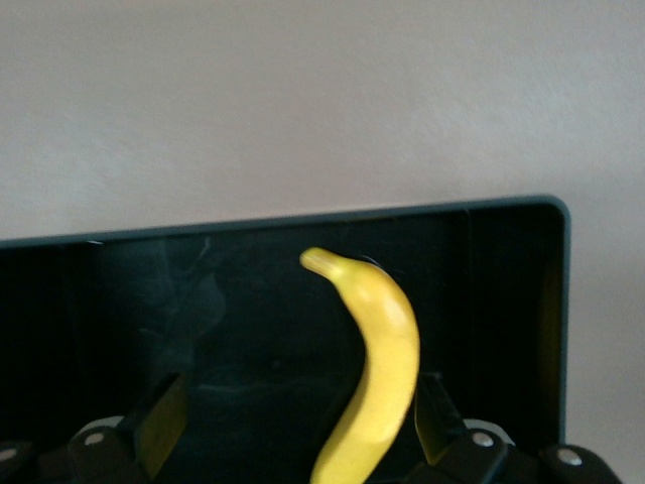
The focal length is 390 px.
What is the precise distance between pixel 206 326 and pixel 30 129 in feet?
0.603

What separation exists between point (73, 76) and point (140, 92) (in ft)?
0.152

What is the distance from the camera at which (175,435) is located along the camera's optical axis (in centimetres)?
14.1

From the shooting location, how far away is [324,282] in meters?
0.289

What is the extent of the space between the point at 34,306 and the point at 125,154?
0.118 m

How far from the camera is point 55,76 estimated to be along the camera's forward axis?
10.39 inches

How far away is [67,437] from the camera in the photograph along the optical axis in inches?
10.97

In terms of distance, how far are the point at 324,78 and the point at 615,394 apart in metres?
0.331

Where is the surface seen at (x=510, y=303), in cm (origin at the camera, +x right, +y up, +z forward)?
(11.9, -3.6, 25.0)

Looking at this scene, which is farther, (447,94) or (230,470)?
(230,470)

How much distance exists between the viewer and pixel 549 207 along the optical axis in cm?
19.5

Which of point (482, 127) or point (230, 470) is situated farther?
point (230, 470)

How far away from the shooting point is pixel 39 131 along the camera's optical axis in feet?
0.884

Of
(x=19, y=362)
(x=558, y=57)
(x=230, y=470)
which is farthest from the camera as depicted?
(x=230, y=470)

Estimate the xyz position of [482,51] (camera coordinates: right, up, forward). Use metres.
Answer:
(0.107, 0.133, 0.266)

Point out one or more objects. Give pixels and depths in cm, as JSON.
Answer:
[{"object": "banana", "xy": [386, 352], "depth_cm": 25.7}]

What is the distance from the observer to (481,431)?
0.371ft

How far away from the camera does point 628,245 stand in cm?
28.9
